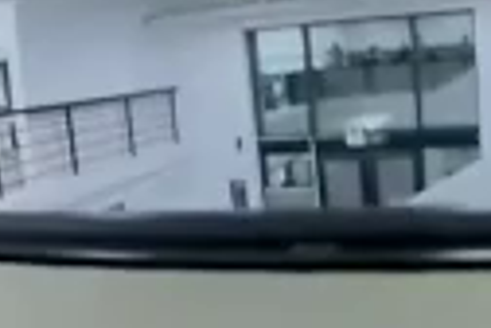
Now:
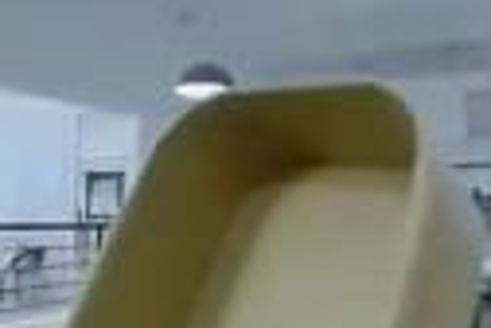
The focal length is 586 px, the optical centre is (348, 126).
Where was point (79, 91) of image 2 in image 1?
out of view
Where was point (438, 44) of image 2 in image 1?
out of view
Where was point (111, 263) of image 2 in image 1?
moved
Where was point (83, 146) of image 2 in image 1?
out of view
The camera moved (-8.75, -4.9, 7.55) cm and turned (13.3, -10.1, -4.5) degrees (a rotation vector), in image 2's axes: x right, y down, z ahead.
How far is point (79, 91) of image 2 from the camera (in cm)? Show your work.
In image 1: out of view, so can't triangulate
Estimated depth ≈ 550.7 cm
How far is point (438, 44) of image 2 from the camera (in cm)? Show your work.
In image 1: out of view, so can't triangulate
Estimated depth ≈ 653.7 cm
